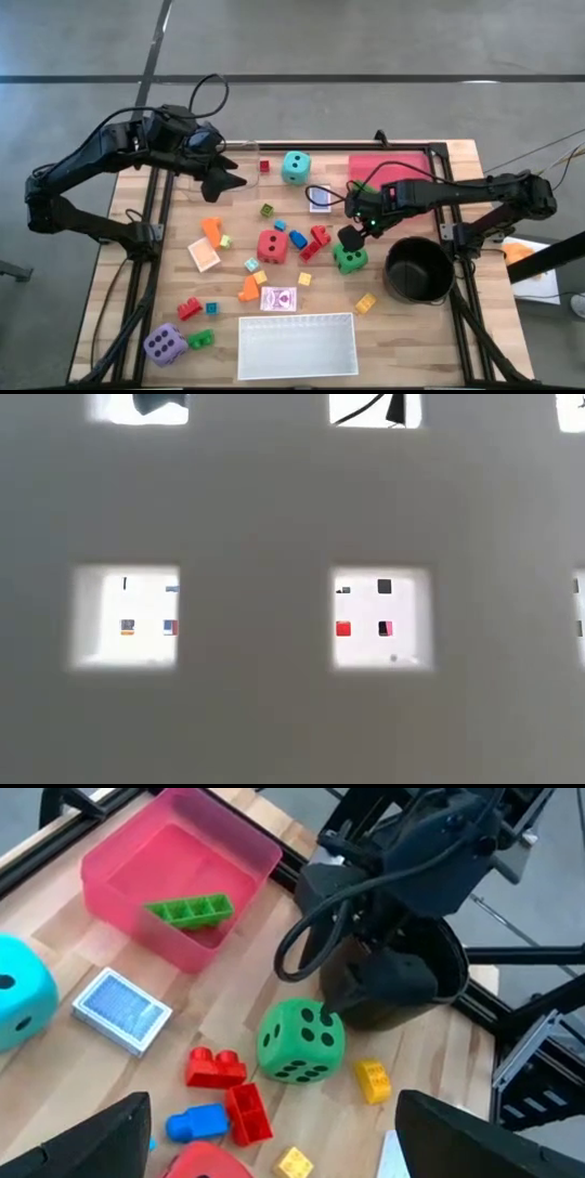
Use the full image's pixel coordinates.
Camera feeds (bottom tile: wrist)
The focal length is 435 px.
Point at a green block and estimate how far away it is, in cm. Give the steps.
Location: (189, 911)
Opposite edges: (187, 898), (192, 929)
Span in pixels = √((192 − 187)² + (929 − 898)²) = 31 px
Physical span ≈ 4.0 cm
Distance from the camera = focal length × physical span / span in pixels = 435 × 4.0 / 31 = 56.1 cm
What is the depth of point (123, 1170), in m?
0.086
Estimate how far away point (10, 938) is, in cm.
39.5
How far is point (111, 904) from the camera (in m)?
0.509
